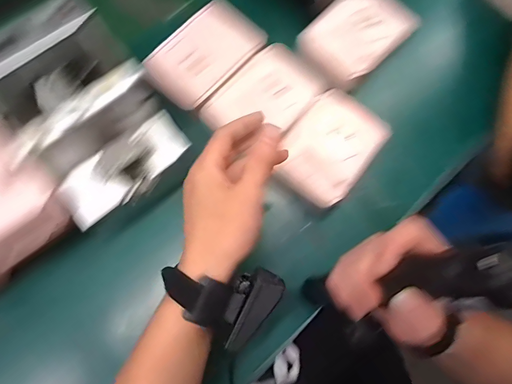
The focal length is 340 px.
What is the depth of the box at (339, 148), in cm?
41.6
